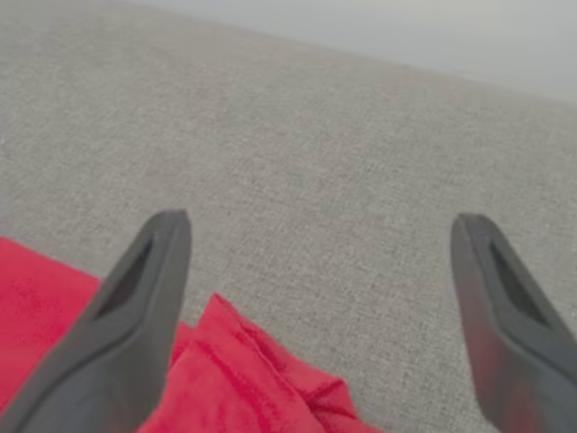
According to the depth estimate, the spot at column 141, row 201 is 34.7cm from the camera.
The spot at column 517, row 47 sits 61.1cm from the camera.
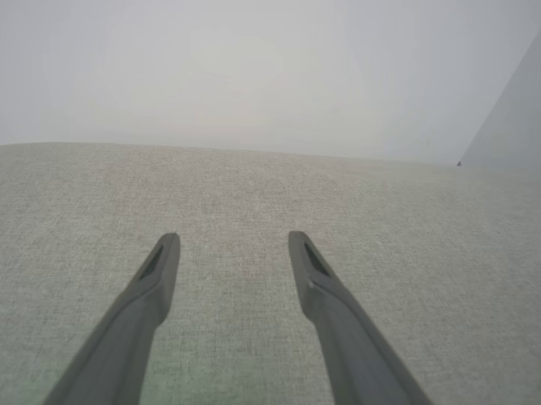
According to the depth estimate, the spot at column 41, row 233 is 18.1cm from the camera.
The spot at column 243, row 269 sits 18.0cm from the camera.
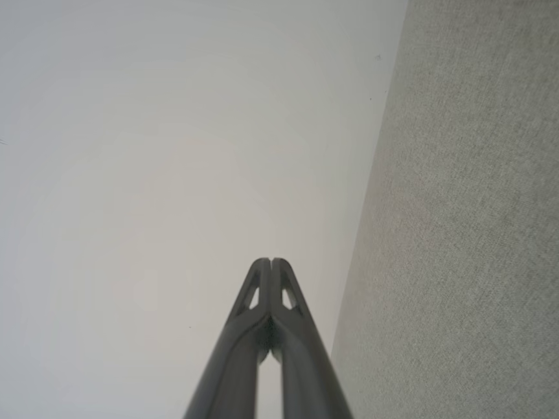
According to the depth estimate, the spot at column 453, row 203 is 20.3cm from the camera.
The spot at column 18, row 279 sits 57.0cm from the camera.
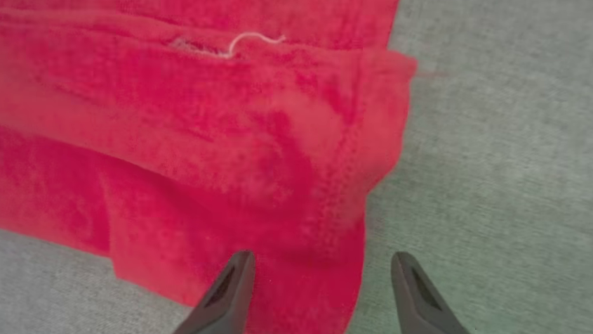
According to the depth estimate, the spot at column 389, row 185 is 11.9cm from the camera.
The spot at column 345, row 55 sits 11.7cm from the camera.
